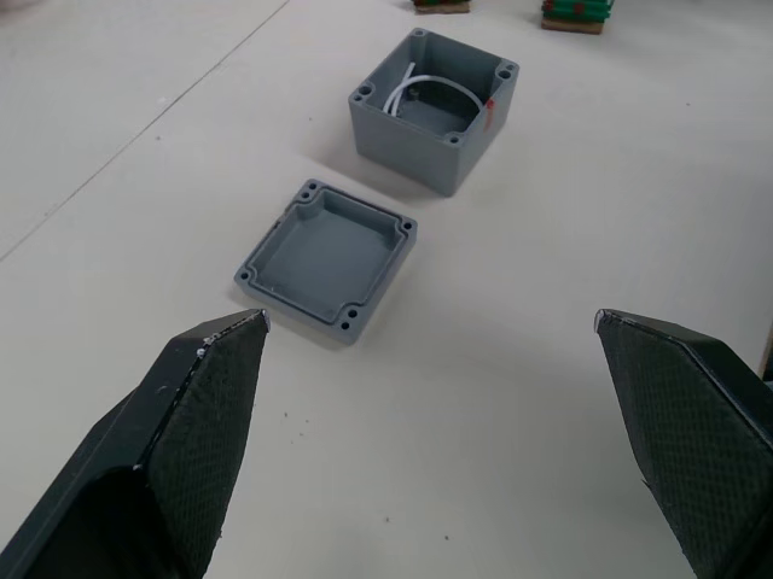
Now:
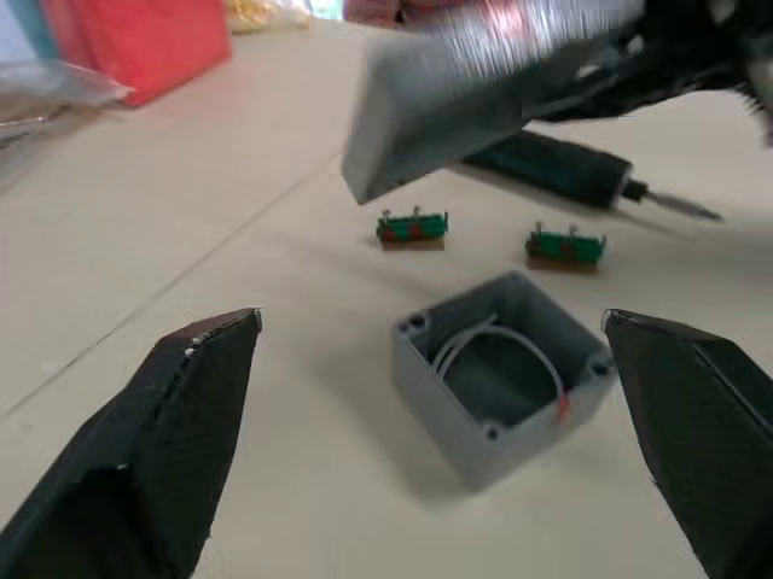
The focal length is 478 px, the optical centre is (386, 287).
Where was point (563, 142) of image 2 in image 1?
out of view
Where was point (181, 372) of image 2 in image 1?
on the gripper
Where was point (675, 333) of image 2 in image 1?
on the gripper
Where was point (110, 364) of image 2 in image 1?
[200, 109]
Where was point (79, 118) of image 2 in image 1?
out of view
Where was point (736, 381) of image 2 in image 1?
on the gripper
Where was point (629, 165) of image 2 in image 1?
out of view
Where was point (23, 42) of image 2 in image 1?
out of view
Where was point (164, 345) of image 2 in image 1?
on the gripper
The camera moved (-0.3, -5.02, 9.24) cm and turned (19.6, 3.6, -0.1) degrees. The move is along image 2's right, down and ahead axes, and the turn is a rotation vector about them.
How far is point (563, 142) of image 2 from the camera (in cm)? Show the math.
In image 1: out of view, so can't triangulate
Depth by eye: about 34.7 cm
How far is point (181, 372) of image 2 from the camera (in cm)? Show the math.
In image 1: it moves with the camera, so can't triangulate
Depth by eye: about 6.7 cm
